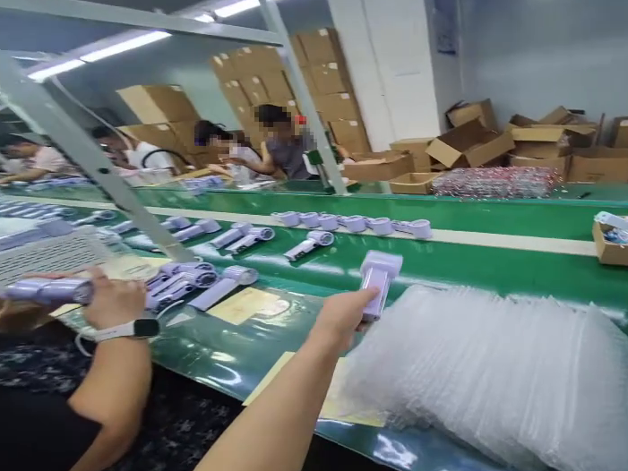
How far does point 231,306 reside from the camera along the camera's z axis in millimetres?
773

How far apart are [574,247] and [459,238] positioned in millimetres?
312

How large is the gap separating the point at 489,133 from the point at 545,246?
257.6 centimetres

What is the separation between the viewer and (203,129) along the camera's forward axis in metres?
2.53

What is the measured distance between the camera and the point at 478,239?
708mm

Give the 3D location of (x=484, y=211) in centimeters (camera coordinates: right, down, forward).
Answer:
(67.9, -14.3, 102.6)

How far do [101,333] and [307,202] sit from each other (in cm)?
134.4

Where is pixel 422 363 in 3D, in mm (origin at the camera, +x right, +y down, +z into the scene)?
(125, 211, 322)

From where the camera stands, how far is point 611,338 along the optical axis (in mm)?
263

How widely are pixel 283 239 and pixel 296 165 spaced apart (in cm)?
134.8

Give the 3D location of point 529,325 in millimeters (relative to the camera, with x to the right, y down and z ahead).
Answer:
(270, 161, 296)

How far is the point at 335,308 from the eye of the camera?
14.42 inches

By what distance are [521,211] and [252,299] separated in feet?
3.25

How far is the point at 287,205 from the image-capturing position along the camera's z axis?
2.05 metres

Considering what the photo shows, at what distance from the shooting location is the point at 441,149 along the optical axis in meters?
2.67

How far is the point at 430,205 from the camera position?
1.16 meters

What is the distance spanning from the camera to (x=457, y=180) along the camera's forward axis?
1.06 meters

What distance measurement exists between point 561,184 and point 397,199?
71.1cm
